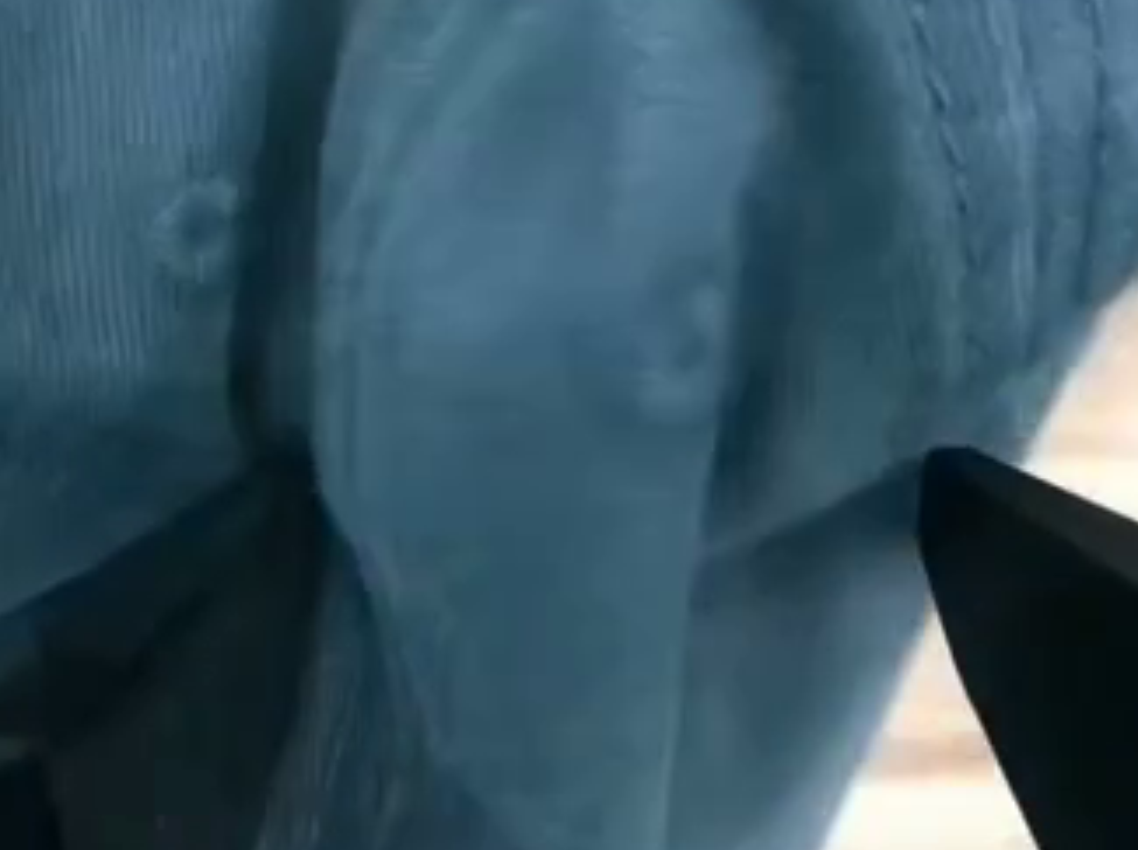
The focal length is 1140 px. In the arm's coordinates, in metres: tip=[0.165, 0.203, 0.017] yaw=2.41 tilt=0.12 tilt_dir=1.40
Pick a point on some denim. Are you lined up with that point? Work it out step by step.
Denim: pixel (526, 103)
Going straight down, the gripper lands at: (665, 517)
Error right in the image ≈ -0.013 m
Error up in the image ≈ 0.041 m
Image right, in the arm's axes = (cos(yaw), sin(yaw)) = (cos(2.41), sin(2.41)) = (-0.744, 0.668)
Image up, in the arm's axes = (-sin(yaw), cos(yaw)) = (-0.668, -0.744)
Move = error right · image right + error up · image up = -0.013 · (-0.744, 0.668) + 0.041 · (-0.668, -0.744) = (-0.018, -0.039) m
New position = tip + move = (0.165, 0.203) + (-0.018, -0.039) = (0.147, 0.164) m
Length of the move = √((-0.018)² + (-0.039)²) = 0.043 m
Lined up (within 0.02 m)? 0.043 ≥ 0.02, so no
